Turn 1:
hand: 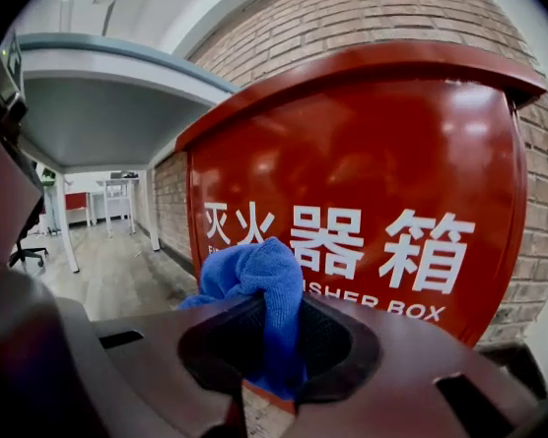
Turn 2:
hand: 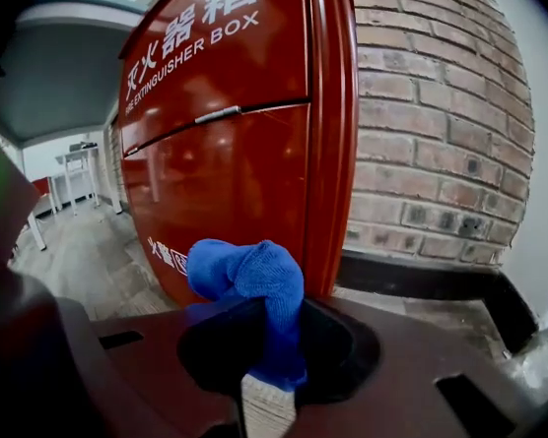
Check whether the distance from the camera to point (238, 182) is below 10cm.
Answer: Yes
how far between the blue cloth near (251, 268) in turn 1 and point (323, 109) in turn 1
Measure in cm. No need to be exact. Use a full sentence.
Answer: Point (323, 109) in turn 1 lies at a distance from the blue cloth near (251, 268) in turn 1 of about 11cm.
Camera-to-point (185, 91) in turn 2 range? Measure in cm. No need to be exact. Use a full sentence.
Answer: The camera is separated from point (185, 91) in turn 2 by 8cm.
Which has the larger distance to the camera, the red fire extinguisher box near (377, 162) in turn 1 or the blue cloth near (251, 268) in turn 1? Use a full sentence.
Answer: Of the red fire extinguisher box near (377, 162) in turn 1 and the blue cloth near (251, 268) in turn 1, the camera is farther from the blue cloth.
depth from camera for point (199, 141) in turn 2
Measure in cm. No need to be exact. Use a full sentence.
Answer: From the look of it, point (199, 141) in turn 2 is 9cm from the camera.
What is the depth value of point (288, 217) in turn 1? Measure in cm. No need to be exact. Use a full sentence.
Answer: Relative to the camera, point (288, 217) in turn 1 sits at a depth of 10cm.
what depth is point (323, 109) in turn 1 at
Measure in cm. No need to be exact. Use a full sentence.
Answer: Measured from the camera, point (323, 109) in turn 1 is 7cm away.
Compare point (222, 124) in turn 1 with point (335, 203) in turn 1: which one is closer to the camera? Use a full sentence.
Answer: Of point (222, 124) in turn 1 and point (335, 203) in turn 1, the one in front from the camera's view is point (335, 203) in turn 1.
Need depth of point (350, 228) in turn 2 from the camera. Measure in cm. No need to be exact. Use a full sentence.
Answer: The camera is separated from point (350, 228) in turn 2 by 28cm.
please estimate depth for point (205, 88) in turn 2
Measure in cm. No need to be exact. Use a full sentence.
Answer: The camera depth at point (205, 88) in turn 2 is 7cm.
